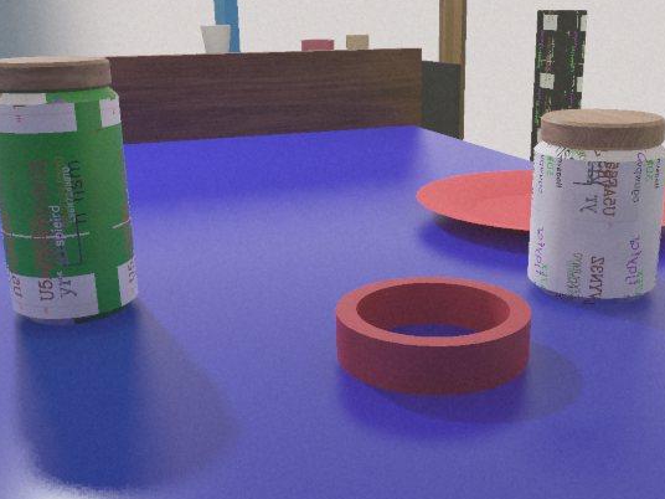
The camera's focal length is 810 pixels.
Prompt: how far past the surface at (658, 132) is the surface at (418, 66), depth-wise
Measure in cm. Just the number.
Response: 72.3

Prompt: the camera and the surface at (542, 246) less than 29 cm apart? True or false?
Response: False.

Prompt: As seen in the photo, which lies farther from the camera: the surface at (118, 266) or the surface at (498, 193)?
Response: surface at (498, 193)

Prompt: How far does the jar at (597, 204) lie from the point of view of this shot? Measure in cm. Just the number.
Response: 44.2

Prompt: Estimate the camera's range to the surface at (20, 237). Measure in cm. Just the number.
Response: 43.9

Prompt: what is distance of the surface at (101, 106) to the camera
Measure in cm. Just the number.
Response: 43.4

